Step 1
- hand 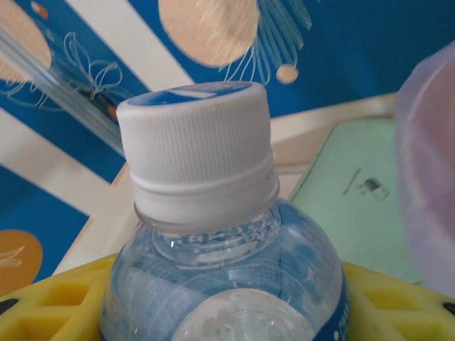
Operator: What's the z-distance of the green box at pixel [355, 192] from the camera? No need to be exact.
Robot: 16 inches
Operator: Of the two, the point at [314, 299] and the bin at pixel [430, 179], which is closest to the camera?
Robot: The point at [314, 299]
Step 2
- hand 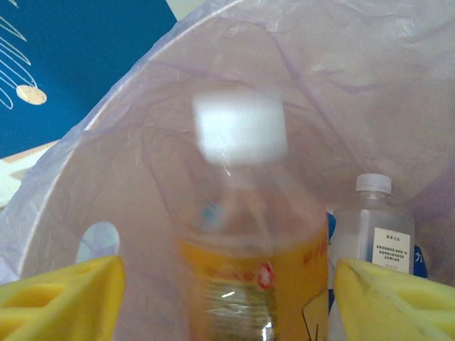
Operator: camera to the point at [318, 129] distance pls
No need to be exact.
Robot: 9 inches
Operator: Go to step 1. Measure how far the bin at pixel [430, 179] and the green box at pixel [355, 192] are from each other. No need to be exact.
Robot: 10 inches
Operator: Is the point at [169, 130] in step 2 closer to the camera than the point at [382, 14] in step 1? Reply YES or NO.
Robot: YES
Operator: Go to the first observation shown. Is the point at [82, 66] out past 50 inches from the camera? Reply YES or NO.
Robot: NO
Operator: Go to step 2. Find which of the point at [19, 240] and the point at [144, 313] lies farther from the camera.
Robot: The point at [144, 313]
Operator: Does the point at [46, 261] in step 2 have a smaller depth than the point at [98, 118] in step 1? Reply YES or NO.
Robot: YES
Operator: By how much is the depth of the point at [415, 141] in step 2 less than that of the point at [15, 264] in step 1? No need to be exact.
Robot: 18 inches
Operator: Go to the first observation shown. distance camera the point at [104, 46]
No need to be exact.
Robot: 22 inches
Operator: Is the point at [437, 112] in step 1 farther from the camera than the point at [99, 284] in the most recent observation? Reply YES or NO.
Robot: YES
